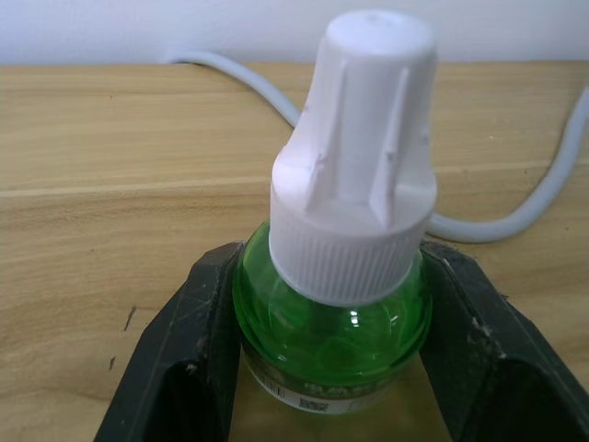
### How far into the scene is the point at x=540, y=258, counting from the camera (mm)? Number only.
123

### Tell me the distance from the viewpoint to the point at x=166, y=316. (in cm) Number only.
6.4

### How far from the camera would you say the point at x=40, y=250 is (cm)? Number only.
11.2

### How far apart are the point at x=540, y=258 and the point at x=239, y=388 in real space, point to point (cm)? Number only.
10.7

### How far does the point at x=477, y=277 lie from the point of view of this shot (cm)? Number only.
7.1

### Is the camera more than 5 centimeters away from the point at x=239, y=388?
yes

